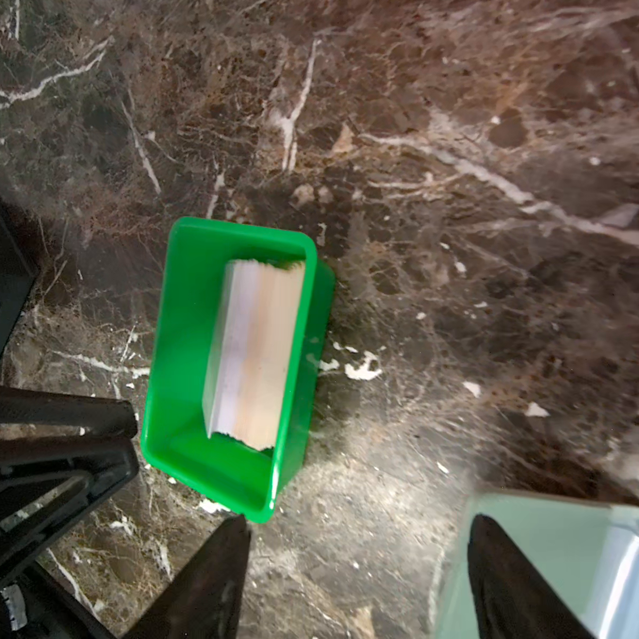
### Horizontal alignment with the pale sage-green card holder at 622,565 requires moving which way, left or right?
Right.

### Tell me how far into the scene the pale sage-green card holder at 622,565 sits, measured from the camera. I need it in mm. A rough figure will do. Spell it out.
One hundred forty-one millimetres.

